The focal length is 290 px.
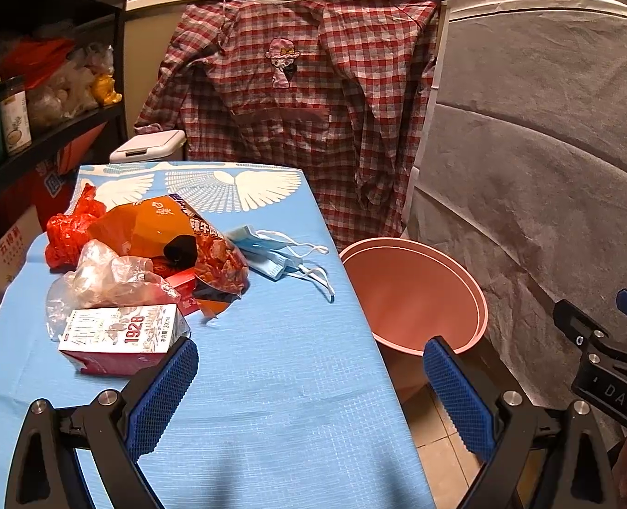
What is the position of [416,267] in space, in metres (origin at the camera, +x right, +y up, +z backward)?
(0.189, -0.023, -0.500)

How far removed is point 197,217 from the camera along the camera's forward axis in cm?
22.9

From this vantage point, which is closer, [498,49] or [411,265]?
[498,49]

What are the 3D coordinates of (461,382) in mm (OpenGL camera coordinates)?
(47, -41, -75)

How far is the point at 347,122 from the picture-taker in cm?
66.3

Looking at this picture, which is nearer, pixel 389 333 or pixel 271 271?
pixel 271 271

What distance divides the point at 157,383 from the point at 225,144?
0.91 metres

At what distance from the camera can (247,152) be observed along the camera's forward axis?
0.86 metres

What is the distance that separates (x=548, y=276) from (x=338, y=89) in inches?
24.89

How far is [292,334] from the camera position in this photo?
0.25 m

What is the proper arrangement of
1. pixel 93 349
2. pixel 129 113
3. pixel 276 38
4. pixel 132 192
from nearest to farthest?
1. pixel 93 349
2. pixel 132 192
3. pixel 276 38
4. pixel 129 113

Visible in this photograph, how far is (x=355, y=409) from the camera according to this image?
0.629ft

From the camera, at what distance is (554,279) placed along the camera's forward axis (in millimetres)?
265

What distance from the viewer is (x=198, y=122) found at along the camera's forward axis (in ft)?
2.55

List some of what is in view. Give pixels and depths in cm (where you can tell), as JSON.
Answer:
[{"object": "red plastic bag", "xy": [69, 230], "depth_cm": 25.5}, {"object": "milk carton", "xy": [122, 336], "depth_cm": 17.6}, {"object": "clear plastic bag", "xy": [104, 276]}, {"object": "white lidded bin", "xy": [150, 147], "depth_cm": 62.7}, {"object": "blue-covered table", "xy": [265, 396], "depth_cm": 19.6}, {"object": "plaid shirt", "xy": [312, 110], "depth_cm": 68.5}]

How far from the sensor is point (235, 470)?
5.81 inches

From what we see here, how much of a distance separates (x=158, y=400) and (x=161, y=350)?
118mm

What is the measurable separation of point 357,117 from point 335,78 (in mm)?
134
